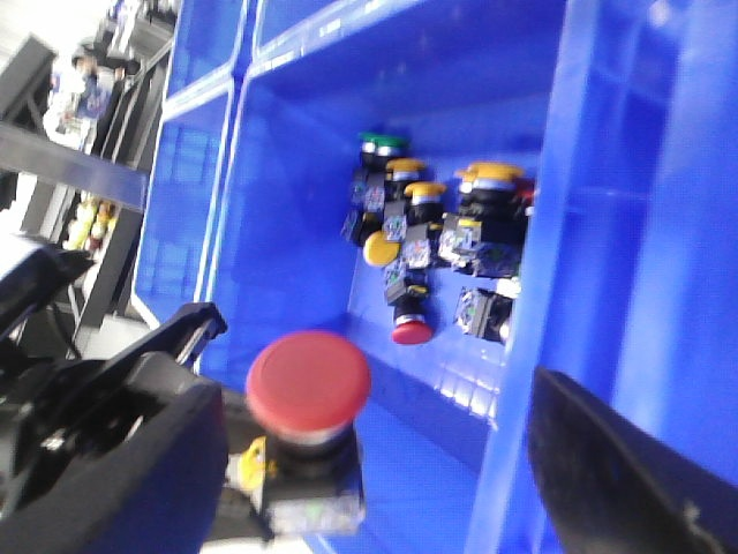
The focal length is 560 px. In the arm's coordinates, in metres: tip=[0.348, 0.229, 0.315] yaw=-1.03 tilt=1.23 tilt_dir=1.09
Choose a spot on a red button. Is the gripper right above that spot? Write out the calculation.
Red button: at (308, 383)
Where the gripper would land: (663, 473)
Error right in the picture ≈ -0.056 m
Error up in the picture ≈ 0.029 m
Picture right, in the arm's axes = (cos(yaw), sin(yaw)) = (cos(-1.03), sin(-1.03)) = (0.515, -0.857)
Picture up, in the arm's axes = (-sin(yaw), cos(yaw)) = (0.857, 0.515)
Move = error right × picture right + error up × picture up = -0.056 × (0.515, -0.857) + 0.029 × (0.857, 0.515) = (-0.004, 0.063) m
New position = tip + move = (0.348, 0.229) + (-0.004, 0.063) = (0.344, 0.292) m
Distance to move = √((-0.004)² + 0.063²) = 0.063 m
Lined up (within 0.02 m)? 0.063 ≥ 0.02, so no
